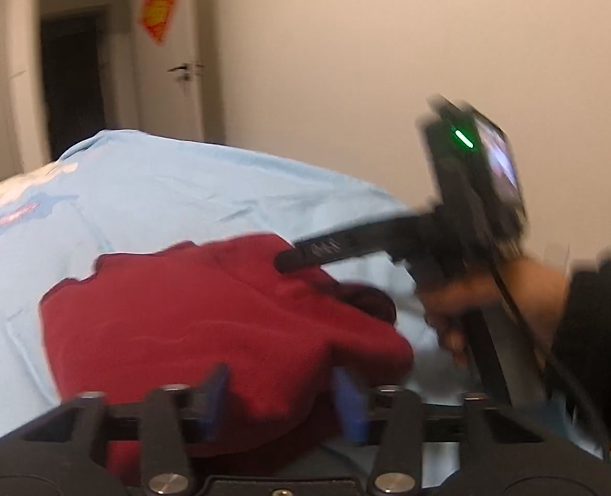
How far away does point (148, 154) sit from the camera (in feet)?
3.150

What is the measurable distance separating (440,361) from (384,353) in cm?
8.8

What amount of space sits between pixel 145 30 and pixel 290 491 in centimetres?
301.3

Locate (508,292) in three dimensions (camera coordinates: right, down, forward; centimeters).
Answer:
(11.1, 2.2, 18.9)

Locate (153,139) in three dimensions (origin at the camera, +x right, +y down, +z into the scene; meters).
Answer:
(-0.463, -0.345, 1.100)

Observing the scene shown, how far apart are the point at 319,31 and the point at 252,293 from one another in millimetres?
1827

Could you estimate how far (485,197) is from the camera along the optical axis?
17.5 centimetres

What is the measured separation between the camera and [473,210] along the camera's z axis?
0.171 m

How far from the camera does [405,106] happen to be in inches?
59.77

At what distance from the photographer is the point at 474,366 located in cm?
21.7

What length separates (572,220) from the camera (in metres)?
1.097

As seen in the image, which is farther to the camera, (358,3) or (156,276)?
(358,3)

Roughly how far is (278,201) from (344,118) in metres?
1.369

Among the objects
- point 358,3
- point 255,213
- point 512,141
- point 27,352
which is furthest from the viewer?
point 358,3

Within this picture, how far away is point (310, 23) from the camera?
68.62 inches

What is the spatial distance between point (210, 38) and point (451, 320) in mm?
2805

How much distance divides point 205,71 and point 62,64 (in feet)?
7.196

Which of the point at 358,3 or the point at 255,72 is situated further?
the point at 255,72

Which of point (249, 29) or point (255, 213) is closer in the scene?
point (255, 213)

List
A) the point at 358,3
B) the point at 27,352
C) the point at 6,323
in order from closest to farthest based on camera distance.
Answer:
the point at 27,352 → the point at 6,323 → the point at 358,3

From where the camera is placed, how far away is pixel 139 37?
2397mm

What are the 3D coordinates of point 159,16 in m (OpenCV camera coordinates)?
(-0.955, -1.608, 2.152)

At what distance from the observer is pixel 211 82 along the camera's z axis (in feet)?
8.477
